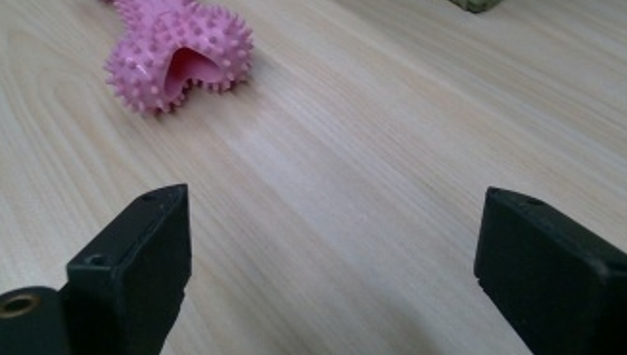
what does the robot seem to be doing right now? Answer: maybe moving in to pick something up, nothing's held yet
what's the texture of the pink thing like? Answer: covered in little spikes
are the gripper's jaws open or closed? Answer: wide open
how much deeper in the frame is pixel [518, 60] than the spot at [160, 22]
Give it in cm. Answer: 2.6
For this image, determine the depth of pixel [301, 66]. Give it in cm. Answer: 18.6
